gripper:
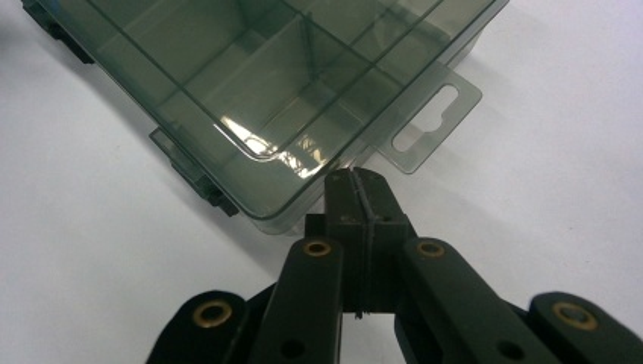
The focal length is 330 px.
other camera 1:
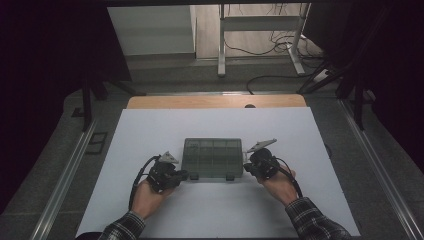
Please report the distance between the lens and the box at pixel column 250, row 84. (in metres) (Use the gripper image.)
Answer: Approximately 0.162 m
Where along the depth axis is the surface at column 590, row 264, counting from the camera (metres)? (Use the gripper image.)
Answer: Approximately 0.127 m
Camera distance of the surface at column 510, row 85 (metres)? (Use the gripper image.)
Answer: Approximately 0.153 m
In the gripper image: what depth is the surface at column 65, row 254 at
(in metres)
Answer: Approximately 0.143 m
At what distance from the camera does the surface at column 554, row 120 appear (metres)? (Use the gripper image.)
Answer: Approximately 0.147 m
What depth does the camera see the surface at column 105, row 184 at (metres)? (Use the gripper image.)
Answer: Approximately 0.152 m
